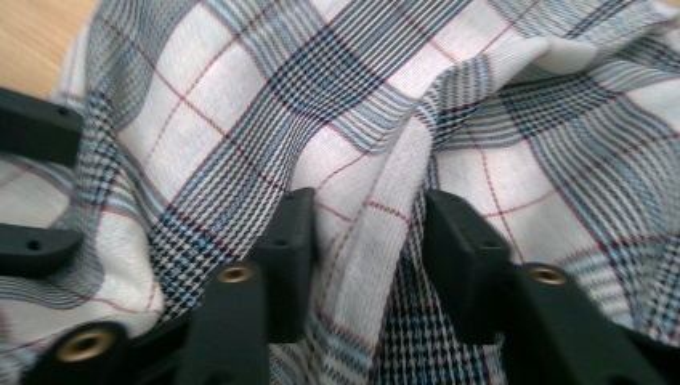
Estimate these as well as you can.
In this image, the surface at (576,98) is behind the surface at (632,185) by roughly 0.03m.
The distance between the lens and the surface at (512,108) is 0.14m.
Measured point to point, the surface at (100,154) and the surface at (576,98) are 0.17m apart.
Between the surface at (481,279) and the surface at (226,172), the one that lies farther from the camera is the surface at (226,172).
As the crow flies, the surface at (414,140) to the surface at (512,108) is 0.07m.
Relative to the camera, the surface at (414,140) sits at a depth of 0.09m.
